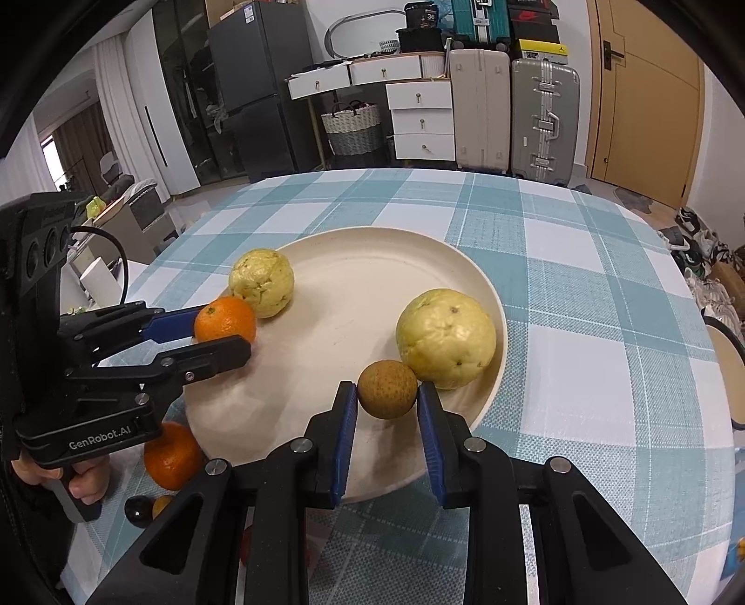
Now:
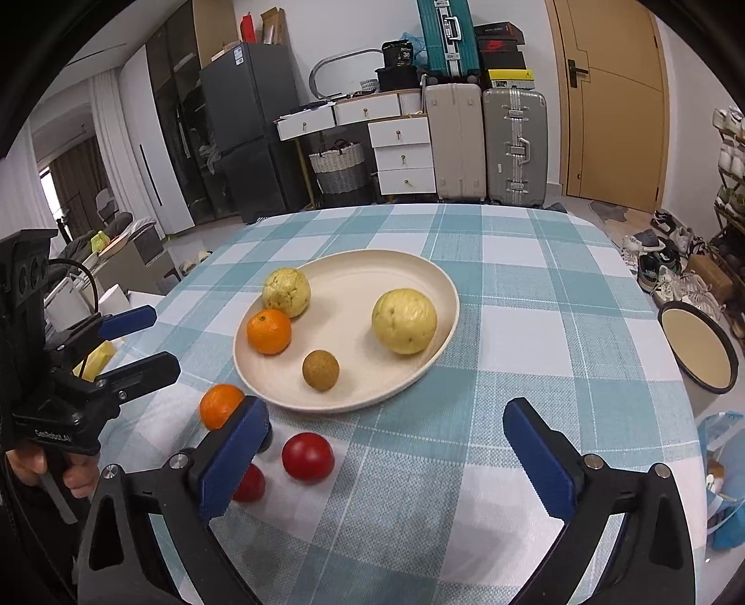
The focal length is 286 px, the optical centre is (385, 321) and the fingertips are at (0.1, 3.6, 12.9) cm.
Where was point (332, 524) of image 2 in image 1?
out of view
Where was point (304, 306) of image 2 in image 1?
[282, 305]
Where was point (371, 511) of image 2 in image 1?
out of view
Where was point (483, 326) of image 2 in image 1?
[530, 354]
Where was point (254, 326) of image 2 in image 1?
[202, 320]
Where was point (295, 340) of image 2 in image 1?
[267, 352]
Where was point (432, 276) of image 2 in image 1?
[465, 274]
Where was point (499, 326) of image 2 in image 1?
[551, 355]
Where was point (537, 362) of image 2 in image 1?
[598, 413]
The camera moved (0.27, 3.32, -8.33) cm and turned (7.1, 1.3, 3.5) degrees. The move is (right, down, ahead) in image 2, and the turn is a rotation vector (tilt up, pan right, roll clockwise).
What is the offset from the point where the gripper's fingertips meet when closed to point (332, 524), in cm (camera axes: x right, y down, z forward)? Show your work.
Match in image 1: out of view, so can't triangulate
Estimated depth ≈ 13.8 cm
Right of the camera ≈ -3.2 cm
Down from the camera ≈ 12.2 cm
Offset = (right, down, depth) − fingertips = (-3.2, 12.2, 13.8) − (0.1, 3.6, 12.9) = (-3.3, 8.6, 0.9) cm
Between the fingers? no
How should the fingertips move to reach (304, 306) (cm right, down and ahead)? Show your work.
Match in image 1: (282, 305)
Lens distortion: small
With the camera's turn undone = (282, 305) rotated by (-7.1, -1.3, -3.5) degrees = (275, 347)
Parallax in y = 347 − 306 = 41 px
Pixels from centre = 347 − 321 = 26 px
Depth = (focal length × move down − pixels from centre × move ahead) / parallax = (286 × 3.32 − 26 × (-8.33)) / 41 = (949.52 − (-216.58)) / 41 = 1166.1 / 41 = 28.4 cm
Right of the camera ≈ -8.3 cm
Down from the camera ≈ -1.5 cm
Offset = (right, down, depth) − fingertips = (-8.3, -1.5, 28.4) − (0.1, 3.6, 12.9) = (-8.4, -5.1, 15.5) cm
Between the fingers? no
